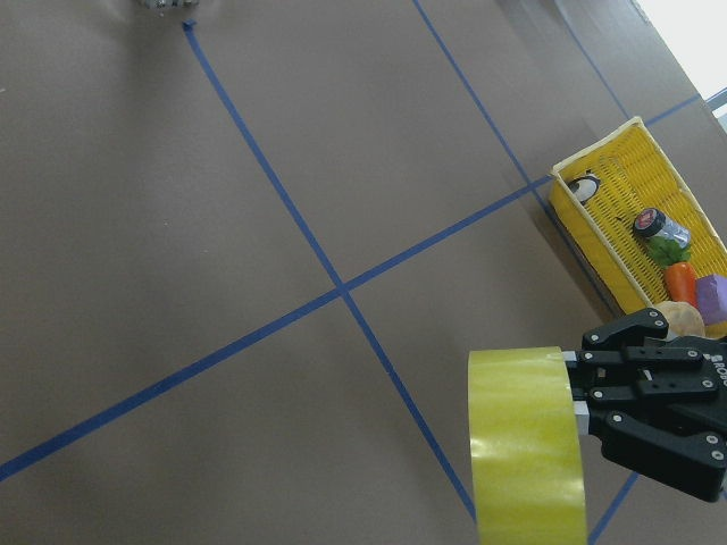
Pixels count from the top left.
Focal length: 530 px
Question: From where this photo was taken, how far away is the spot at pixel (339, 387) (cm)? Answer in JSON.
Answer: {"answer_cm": 52.3}

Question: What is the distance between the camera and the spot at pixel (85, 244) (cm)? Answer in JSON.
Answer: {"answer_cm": 45.5}

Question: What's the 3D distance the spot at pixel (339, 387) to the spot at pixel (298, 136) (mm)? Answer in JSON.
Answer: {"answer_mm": 291}

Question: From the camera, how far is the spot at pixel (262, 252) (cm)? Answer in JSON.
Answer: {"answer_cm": 53.5}

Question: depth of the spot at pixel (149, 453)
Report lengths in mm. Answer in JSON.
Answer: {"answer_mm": 421}

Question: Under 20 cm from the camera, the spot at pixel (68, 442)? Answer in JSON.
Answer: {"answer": false}

